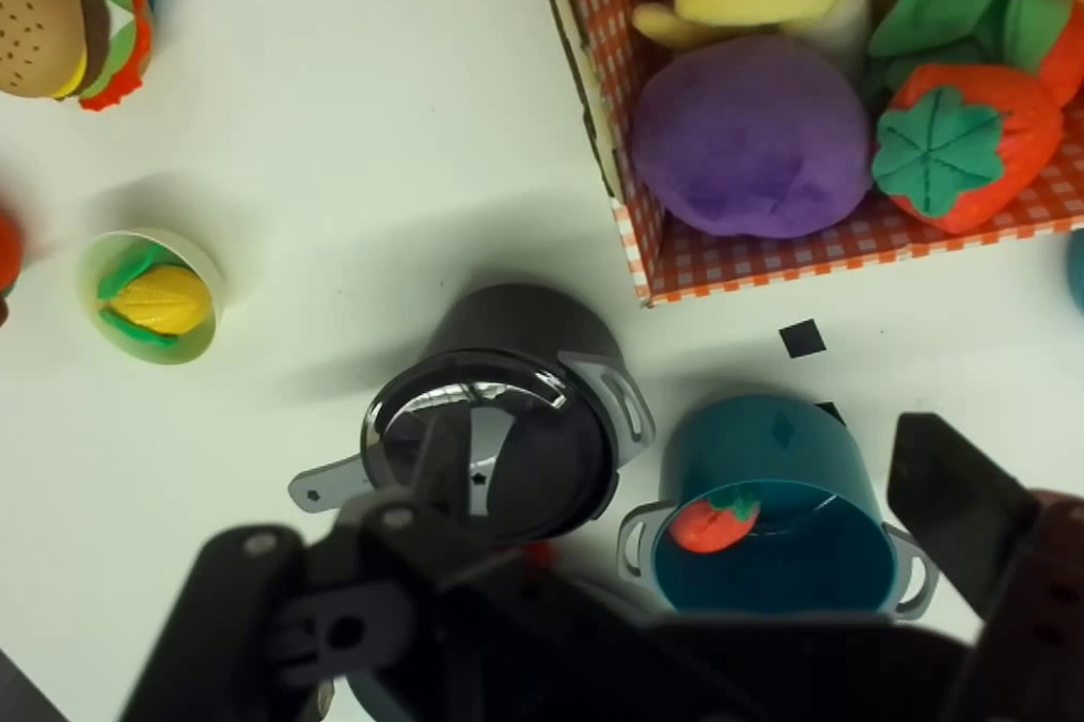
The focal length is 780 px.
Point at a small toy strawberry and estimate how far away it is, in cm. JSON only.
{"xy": [713, 526], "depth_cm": 41.0}
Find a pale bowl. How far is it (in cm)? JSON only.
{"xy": [195, 259], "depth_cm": 40.9}
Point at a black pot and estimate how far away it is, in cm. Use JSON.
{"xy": [527, 323], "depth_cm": 36.4}
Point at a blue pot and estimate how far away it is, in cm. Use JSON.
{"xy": [762, 443], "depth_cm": 38.1}
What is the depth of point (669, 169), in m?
0.263
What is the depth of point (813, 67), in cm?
25.7
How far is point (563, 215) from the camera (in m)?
0.392
